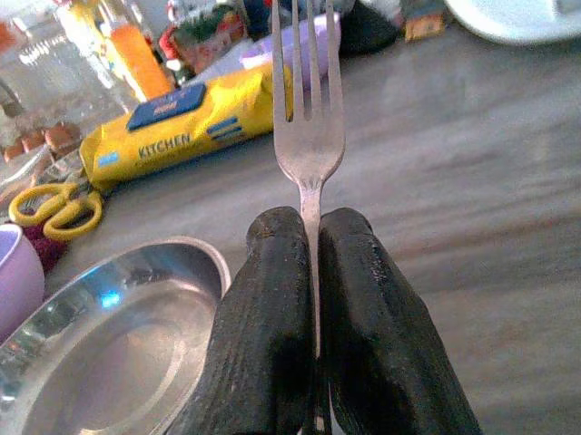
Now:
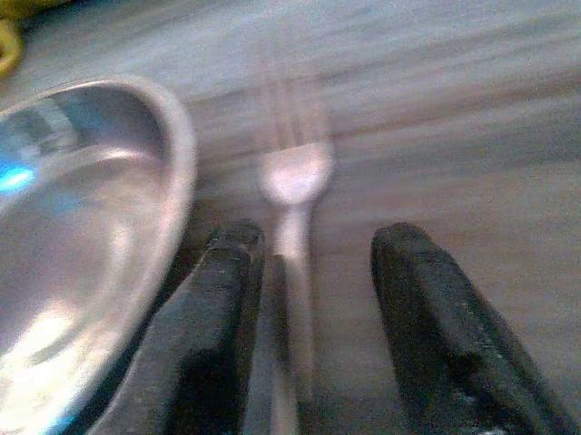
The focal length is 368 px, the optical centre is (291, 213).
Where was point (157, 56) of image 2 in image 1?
[202, 219]
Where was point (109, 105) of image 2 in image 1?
[178, 255]
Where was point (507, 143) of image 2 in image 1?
[413, 276]
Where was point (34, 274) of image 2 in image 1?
[116, 367]
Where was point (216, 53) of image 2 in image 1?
[243, 218]
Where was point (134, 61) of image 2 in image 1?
[186, 221]
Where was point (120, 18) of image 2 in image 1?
[175, 191]
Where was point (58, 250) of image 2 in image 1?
[134, 351]
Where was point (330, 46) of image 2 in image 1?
hidden
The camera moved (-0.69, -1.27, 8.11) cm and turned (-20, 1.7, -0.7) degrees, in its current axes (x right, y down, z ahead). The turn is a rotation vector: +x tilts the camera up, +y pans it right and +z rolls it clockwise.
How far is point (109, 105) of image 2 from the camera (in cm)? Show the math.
Match in image 1: (178, 255)
Lens distortion: small
Corrected for the turn = (178, 255) rotated by (20, -1.7, 0.7) degrees = (163, 123)
Shift in x = 163 - 109 = 54 px
Pixels from centre = 163 - 291 = -128 px
Depth = (focal length * move right - pixels from centre * move ahead) / shift = (368 * (-0.69) - (-128) * 8.11) / 54 = (-253.92 - (-1038.08)) / 54 = 784.16 / 54 = 14.5 cm
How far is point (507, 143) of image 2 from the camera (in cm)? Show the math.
Match in image 1: (413, 276)
Lens distortion: small
Corrected for the turn = (413, 276) rotated by (20, -1.7, 0.7) degrees = (401, 148)
Shift in x = 401 - 507 = -106 px
Pixels from centre = 401 - 291 = 110 px
Depth = (focal length * move right - pixels from centre * move ahead) / shift = (368 * (-0.69) - 110 * 8.11) / (-106) = (-253.92 - 892.1) / (-106) = -1146.02 / (-106) = 10.8 cm
